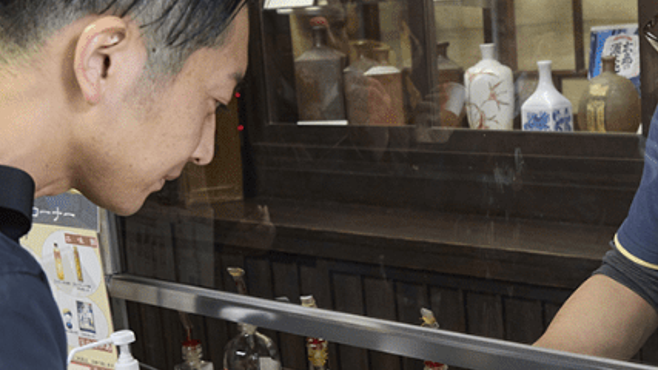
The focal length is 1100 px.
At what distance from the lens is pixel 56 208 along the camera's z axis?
2296 mm

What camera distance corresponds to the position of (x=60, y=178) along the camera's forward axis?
112 cm

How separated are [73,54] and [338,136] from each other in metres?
0.77

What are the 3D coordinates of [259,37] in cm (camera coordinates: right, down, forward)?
(-11, -24, 186)

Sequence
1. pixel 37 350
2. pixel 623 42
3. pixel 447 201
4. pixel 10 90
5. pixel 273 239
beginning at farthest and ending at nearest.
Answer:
pixel 273 239 > pixel 447 201 > pixel 623 42 > pixel 10 90 > pixel 37 350

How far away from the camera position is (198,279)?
2.07 meters

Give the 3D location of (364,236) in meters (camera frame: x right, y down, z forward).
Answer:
(0.06, 0.08, 1.75)

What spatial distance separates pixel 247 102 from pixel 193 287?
40 centimetres

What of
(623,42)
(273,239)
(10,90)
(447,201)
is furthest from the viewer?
(273,239)

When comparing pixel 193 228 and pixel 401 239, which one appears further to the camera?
pixel 193 228

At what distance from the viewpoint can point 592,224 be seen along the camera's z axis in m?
1.45

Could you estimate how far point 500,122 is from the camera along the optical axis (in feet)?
5.05

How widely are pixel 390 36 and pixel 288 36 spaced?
21cm

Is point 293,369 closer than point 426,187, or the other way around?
point 426,187

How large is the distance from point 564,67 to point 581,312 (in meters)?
0.33

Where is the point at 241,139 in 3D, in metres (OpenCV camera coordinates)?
(-0.15, -0.08, 1.92)

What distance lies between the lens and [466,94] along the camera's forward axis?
5.21ft

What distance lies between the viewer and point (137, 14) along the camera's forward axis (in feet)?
3.42

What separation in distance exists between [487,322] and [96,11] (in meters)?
0.78

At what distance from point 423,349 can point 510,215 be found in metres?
0.25

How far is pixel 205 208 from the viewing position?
6.70ft

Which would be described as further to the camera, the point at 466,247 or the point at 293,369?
the point at 293,369

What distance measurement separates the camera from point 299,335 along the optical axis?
1.90 meters
